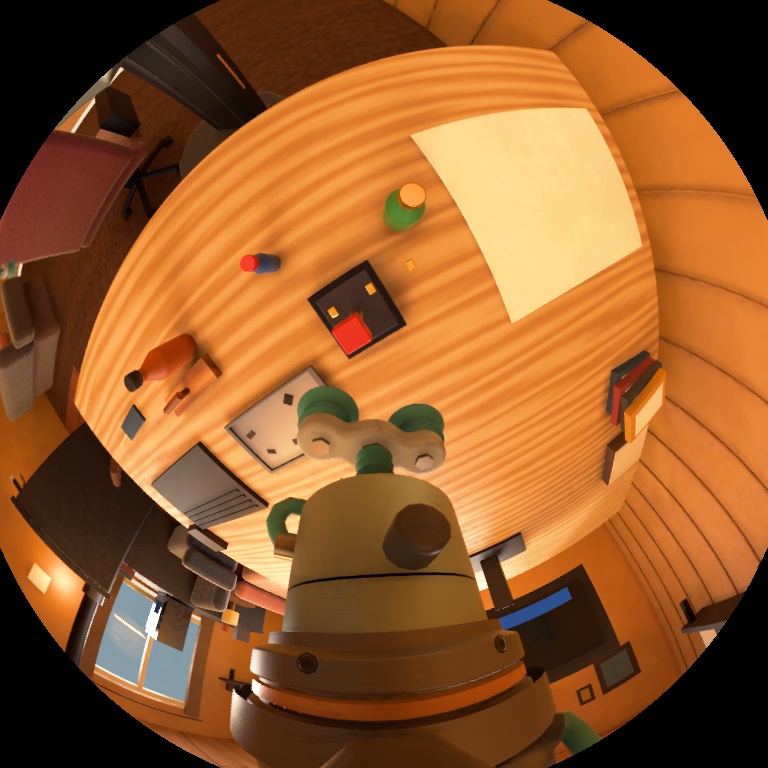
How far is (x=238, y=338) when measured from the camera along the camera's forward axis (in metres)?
0.417

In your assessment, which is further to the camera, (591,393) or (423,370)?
(591,393)

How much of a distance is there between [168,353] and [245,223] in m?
0.264

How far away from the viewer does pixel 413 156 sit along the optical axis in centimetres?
29.7

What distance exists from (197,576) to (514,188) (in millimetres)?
3828

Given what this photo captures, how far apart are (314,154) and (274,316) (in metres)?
0.301

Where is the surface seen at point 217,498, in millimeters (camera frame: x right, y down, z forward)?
(-500, 344, 585)

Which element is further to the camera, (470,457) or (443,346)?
(470,457)

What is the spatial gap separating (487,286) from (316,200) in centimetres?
33.3

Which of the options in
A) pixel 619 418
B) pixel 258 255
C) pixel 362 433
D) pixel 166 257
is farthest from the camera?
pixel 619 418

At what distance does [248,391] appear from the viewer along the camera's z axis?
46.7 centimetres

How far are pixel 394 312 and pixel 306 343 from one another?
0.170m

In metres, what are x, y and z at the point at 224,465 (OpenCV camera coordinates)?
(-0.425, 0.217, 0.552)

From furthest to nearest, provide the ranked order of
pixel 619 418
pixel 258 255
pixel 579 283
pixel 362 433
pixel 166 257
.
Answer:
pixel 619 418 > pixel 579 283 > pixel 166 257 > pixel 258 255 > pixel 362 433

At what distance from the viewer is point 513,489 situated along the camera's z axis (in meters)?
0.670

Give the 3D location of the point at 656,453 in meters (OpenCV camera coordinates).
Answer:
(1.810, 0.462, 0.908)

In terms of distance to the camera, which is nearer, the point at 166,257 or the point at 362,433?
the point at 362,433

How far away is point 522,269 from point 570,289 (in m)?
0.142

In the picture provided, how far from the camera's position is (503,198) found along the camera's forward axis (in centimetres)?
32.8

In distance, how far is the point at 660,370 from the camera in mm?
403

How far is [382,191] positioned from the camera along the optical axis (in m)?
0.326

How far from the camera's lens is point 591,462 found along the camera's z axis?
67.6 cm

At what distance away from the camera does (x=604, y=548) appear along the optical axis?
5.520ft
